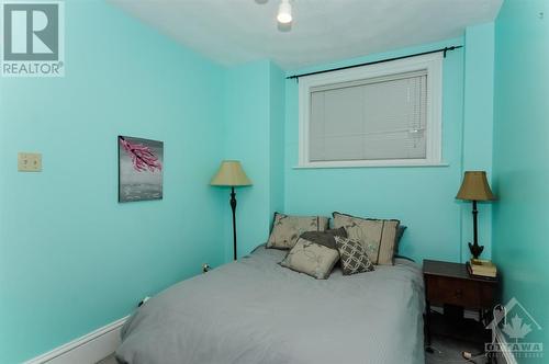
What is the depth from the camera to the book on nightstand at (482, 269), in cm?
191.2
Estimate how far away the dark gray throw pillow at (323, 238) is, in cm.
225.7
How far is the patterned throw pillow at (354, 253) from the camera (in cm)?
209.2
